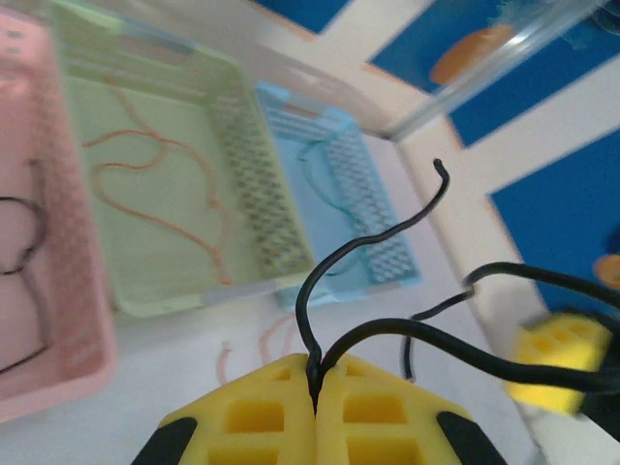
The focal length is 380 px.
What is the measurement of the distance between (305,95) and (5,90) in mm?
454

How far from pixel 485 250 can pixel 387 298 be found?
325 millimetres

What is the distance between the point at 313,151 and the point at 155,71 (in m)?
0.281

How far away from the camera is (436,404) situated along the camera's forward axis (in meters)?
0.067

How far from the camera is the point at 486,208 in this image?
0.804m

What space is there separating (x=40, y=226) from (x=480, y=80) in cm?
82.0

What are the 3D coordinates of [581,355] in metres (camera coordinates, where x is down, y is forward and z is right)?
(0.066, 0.202, 0.145)

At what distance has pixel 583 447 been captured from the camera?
0.698 m

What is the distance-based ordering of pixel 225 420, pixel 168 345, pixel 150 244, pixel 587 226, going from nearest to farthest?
pixel 225 420
pixel 168 345
pixel 150 244
pixel 587 226

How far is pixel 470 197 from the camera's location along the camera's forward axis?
82.7 cm

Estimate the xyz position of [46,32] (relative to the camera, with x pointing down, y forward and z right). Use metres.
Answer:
(-0.161, 0.304, -0.212)

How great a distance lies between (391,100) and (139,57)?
1.775 ft

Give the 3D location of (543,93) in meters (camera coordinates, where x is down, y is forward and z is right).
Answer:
(-0.268, 0.729, 0.451)

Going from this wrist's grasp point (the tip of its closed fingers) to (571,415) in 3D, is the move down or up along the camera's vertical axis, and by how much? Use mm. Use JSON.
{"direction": "down", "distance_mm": 70}

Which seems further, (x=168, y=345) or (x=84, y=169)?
(x=168, y=345)

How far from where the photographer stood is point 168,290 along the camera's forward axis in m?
0.363

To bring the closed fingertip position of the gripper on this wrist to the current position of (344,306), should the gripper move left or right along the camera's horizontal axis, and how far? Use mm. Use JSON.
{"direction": "right", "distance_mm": 45}

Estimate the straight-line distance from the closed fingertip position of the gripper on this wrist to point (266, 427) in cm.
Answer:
2.4

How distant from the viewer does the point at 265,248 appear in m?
0.442

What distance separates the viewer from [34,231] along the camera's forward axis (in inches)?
11.99

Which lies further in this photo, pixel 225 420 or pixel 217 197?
pixel 217 197

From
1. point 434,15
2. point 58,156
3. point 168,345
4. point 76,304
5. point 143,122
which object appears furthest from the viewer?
point 434,15

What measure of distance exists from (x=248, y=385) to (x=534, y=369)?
0.181 ft

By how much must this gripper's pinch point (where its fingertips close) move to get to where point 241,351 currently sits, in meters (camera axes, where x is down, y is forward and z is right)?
(0.088, 0.298, -0.072)

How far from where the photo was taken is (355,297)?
16.52 inches

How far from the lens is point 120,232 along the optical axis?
355 millimetres

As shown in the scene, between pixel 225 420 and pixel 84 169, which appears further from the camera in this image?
pixel 84 169
